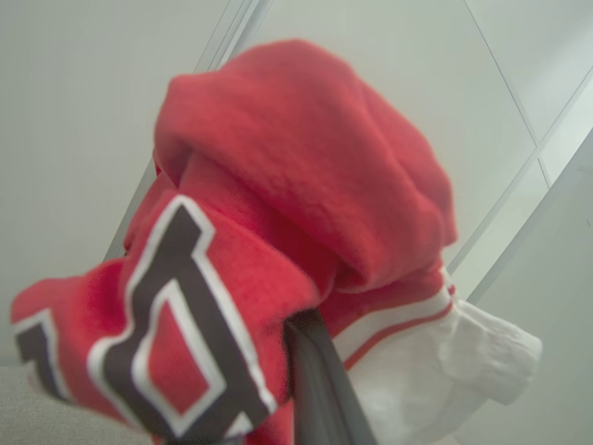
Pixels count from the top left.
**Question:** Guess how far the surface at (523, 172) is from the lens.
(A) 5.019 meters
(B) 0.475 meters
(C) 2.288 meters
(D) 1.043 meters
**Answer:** (D)

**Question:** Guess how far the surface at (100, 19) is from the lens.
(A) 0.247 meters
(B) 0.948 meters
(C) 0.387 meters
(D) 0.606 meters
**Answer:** (C)

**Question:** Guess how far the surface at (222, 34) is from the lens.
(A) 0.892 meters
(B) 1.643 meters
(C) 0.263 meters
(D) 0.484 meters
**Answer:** (D)

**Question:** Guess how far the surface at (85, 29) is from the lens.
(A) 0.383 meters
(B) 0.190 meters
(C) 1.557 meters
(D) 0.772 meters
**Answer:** (A)

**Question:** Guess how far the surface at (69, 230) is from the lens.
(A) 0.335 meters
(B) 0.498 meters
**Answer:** (B)

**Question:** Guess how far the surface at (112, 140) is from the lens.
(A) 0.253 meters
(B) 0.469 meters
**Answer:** (B)

